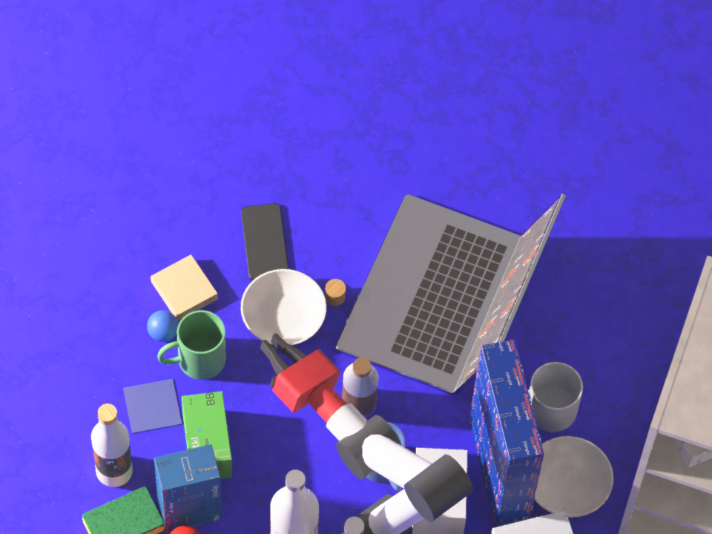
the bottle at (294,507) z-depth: 4.35 metres.
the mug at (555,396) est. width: 0.09 metres.
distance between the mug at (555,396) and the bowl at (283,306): 0.49 metres.
